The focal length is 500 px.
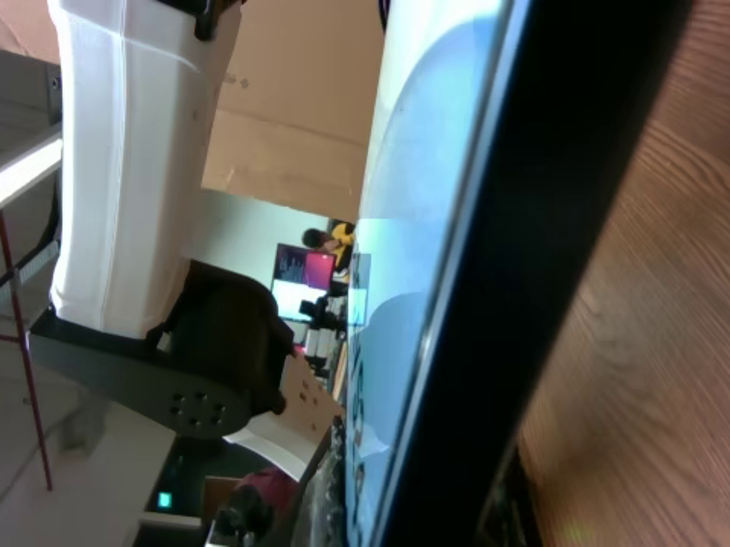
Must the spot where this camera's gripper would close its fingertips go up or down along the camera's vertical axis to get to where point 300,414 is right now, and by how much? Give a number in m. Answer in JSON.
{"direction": "down", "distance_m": 0.063}

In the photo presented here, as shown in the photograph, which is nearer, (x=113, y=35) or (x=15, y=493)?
(x=113, y=35)

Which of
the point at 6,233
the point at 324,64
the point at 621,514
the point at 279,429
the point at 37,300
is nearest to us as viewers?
the point at 279,429

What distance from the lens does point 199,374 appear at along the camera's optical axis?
28.3 centimetres

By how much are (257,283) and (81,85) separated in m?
0.18

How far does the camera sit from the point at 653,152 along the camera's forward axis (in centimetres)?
41.0

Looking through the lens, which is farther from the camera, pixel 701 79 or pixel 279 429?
pixel 701 79

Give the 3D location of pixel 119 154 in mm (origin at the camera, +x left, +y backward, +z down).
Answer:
(103, -212, -50)

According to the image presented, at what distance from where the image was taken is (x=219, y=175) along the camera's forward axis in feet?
3.06

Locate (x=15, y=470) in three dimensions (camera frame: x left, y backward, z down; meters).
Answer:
(2.872, -4.230, 1.627)

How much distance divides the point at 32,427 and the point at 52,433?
0.19 meters

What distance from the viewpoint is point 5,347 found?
4010 millimetres

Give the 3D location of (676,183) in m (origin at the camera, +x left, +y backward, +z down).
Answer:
(-0.247, -0.373, -0.072)

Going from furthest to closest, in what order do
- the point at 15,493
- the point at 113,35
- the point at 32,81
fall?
the point at 15,493
the point at 32,81
the point at 113,35

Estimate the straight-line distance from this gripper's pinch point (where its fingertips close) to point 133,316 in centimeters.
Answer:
21.6

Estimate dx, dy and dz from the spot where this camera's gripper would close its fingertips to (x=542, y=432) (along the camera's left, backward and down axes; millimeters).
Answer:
(-176, -400, 129)

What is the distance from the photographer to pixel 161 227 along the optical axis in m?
0.24

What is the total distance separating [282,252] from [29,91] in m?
1.91

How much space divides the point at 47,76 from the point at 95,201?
3.69 m

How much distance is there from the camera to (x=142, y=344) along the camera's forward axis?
0.28 m

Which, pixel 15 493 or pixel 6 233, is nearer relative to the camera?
pixel 6 233

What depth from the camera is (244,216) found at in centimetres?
401.7

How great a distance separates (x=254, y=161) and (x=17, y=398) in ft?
14.39

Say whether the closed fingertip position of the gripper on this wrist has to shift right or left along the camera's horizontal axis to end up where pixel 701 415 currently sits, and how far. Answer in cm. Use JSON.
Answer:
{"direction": "right", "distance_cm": 21.1}

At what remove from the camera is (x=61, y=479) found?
4.37m

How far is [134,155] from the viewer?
0.21 meters

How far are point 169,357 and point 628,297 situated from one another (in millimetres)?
354
